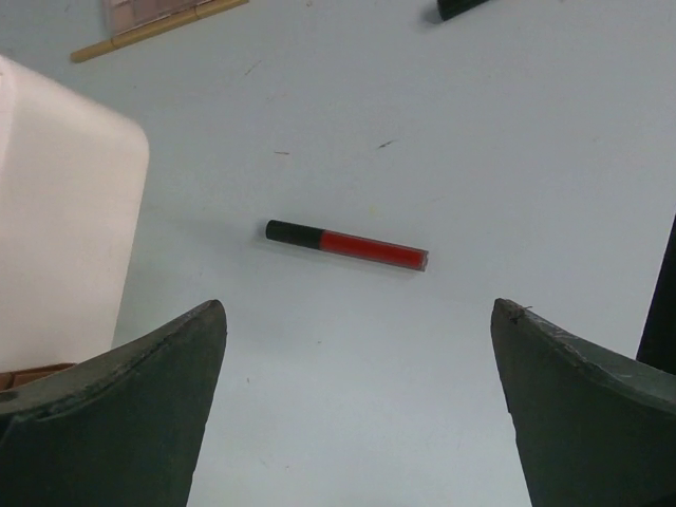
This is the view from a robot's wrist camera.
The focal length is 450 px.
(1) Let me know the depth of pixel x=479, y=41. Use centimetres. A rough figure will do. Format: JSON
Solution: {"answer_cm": 27}
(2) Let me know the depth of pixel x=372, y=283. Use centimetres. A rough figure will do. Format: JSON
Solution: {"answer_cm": 28}
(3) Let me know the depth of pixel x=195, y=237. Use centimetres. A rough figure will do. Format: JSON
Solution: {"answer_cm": 32}
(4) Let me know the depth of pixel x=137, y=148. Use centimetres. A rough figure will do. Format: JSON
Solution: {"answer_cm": 24}
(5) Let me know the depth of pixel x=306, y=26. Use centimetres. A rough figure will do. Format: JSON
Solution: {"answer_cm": 31}
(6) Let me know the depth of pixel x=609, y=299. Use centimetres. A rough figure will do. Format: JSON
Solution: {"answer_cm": 24}
